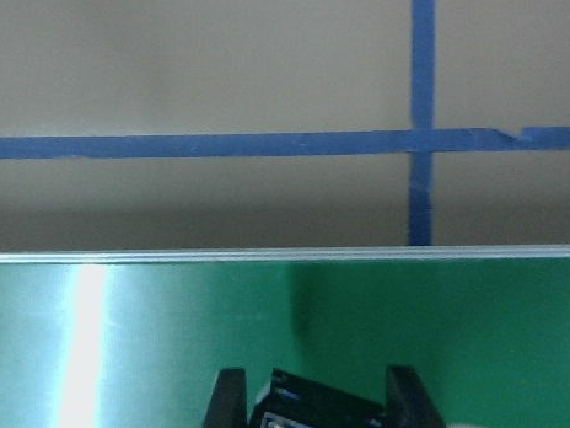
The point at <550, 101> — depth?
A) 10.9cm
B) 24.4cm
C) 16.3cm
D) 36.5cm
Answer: B)
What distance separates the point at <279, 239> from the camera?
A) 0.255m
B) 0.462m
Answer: A)
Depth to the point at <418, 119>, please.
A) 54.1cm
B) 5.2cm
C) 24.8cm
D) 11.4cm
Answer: C)
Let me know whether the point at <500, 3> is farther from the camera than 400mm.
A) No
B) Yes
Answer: A)
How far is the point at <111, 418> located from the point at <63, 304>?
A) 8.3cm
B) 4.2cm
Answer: B)
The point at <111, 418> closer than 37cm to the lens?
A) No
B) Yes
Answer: B)
